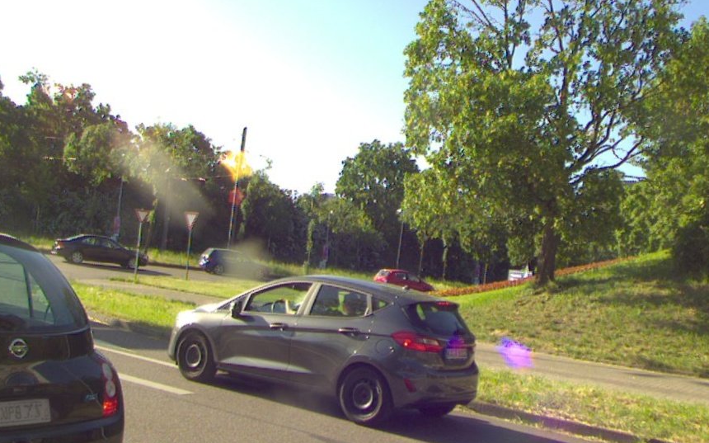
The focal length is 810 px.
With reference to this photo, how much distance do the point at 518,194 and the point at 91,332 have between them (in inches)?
731

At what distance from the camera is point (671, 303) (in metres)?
20.3

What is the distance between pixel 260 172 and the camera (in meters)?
63.2

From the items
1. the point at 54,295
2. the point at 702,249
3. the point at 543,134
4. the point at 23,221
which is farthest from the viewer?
the point at 23,221

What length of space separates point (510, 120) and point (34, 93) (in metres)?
63.8

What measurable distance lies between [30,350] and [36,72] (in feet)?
257

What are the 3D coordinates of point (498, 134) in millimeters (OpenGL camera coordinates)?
(3427, 1960, -19620)

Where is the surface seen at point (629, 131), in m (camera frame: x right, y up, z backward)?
(7.06, 2.20, -21.22)

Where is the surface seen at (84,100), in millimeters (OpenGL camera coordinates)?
(-25599, 10952, -77584)

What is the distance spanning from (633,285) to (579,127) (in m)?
4.96

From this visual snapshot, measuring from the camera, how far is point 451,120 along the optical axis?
76.9 ft

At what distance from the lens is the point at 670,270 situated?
2276cm

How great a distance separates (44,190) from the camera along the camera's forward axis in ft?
233

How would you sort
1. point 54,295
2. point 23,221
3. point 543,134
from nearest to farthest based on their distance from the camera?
1. point 54,295
2. point 543,134
3. point 23,221

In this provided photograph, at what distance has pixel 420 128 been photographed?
81.8 ft

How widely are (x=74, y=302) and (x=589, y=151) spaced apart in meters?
21.8

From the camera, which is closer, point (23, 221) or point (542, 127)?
point (542, 127)

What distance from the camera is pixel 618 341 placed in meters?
18.7

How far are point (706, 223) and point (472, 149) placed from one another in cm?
665

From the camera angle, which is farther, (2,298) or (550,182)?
(550,182)

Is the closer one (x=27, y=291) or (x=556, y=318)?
(x=27, y=291)

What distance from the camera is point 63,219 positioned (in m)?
73.3

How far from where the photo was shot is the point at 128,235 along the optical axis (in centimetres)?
7669
